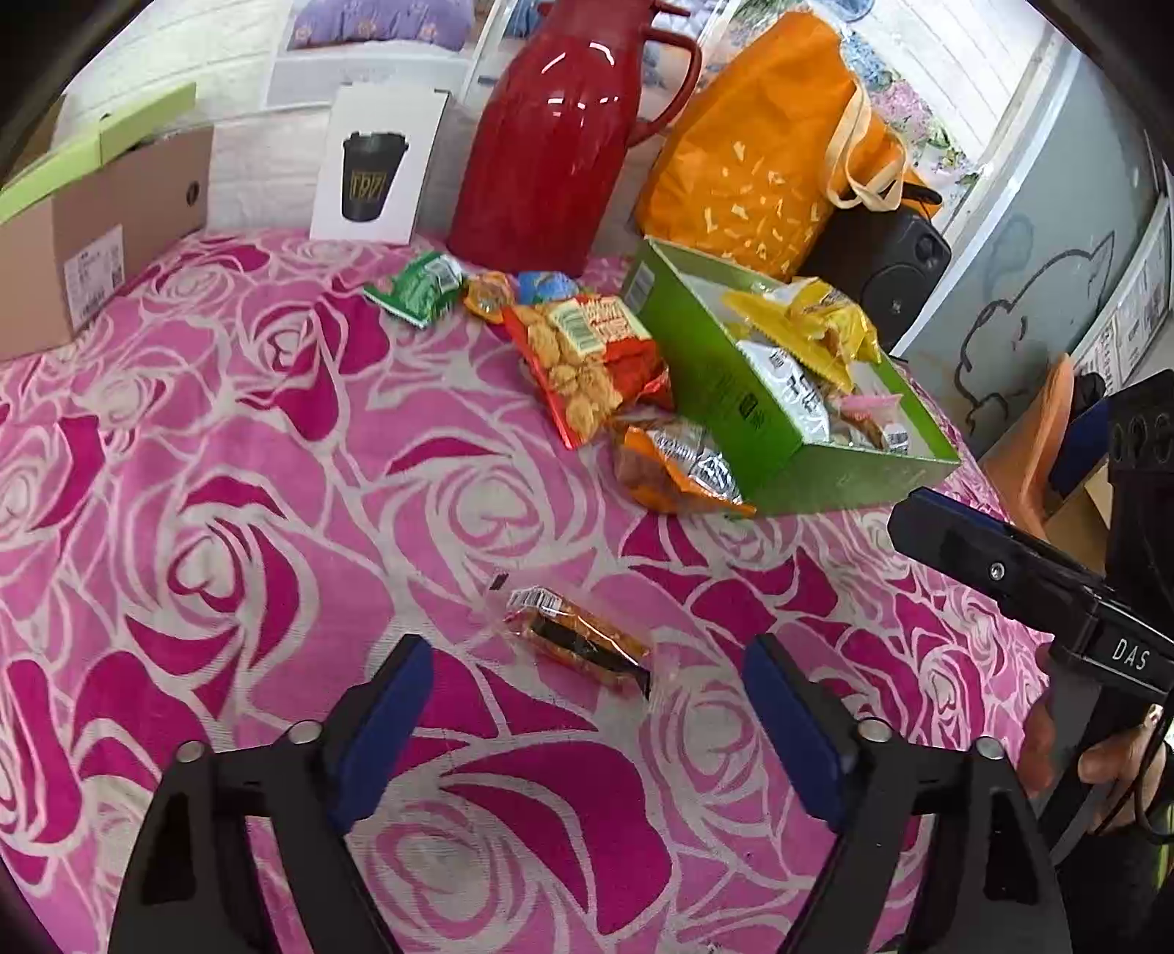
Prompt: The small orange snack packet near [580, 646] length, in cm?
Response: Roughly 6.1 cm at its longest.

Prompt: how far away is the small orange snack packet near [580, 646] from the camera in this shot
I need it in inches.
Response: I'd estimate 5.8 in.

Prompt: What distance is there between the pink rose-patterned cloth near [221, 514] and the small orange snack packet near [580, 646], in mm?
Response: My estimate is 152 mm.

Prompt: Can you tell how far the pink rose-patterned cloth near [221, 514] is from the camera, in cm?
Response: Looks like 13.7 cm.

